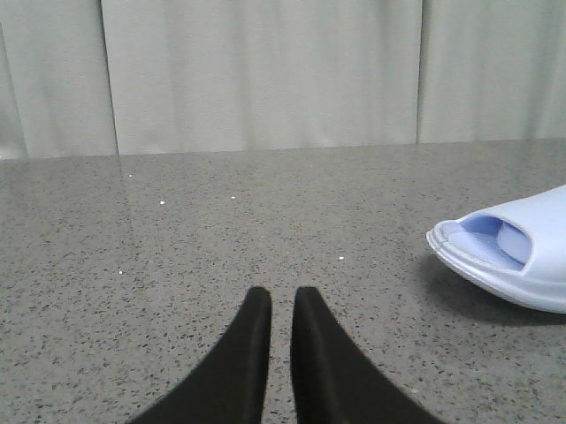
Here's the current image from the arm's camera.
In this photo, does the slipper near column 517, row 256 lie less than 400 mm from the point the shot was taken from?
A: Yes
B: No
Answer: A
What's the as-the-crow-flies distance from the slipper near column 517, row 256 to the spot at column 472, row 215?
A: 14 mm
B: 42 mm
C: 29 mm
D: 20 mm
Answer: B
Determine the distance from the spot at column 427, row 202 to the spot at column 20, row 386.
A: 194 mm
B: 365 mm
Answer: B
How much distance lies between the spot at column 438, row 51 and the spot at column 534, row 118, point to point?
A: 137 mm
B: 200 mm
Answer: B
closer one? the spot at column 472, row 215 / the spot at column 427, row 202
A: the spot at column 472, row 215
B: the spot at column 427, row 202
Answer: A
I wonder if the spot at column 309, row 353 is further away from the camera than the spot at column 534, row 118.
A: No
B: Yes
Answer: A
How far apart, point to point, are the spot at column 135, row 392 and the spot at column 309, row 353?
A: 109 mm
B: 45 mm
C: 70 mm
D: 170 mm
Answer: D
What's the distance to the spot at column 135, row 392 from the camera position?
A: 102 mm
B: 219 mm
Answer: B
